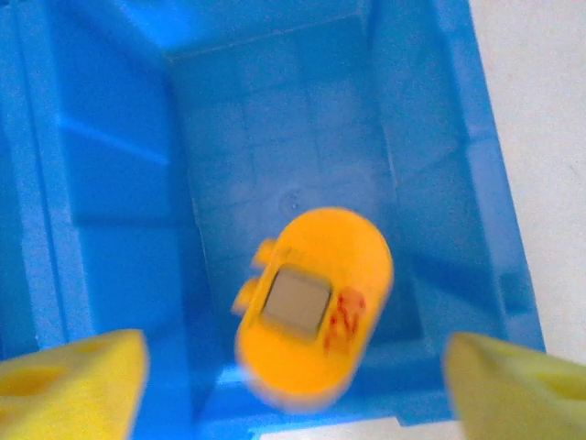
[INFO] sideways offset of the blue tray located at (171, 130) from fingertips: left by 7.6 centimetres
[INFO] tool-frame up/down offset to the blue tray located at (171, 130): up by 2.3 centimetres
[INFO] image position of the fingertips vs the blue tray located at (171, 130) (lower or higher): lower
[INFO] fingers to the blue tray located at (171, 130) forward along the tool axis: 15.0 centimetres
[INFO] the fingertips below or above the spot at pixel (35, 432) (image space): above
